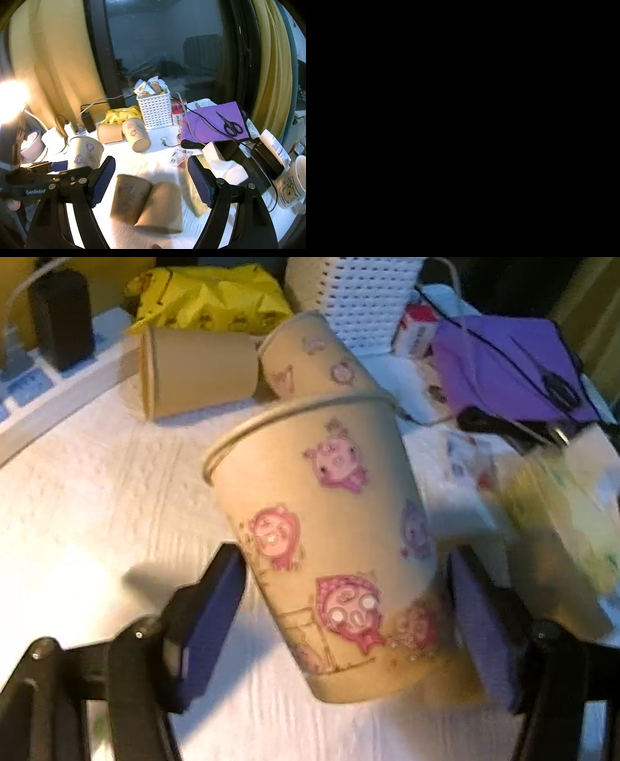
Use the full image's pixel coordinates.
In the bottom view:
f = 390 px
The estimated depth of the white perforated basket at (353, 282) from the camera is 28 centimeters.
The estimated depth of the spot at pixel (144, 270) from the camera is 27 centimeters.
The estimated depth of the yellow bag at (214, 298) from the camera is 26 centimeters.
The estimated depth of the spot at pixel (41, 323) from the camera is 21 centimeters.
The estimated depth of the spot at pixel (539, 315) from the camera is 77 centimeters.
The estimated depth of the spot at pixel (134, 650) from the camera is 7 centimeters.
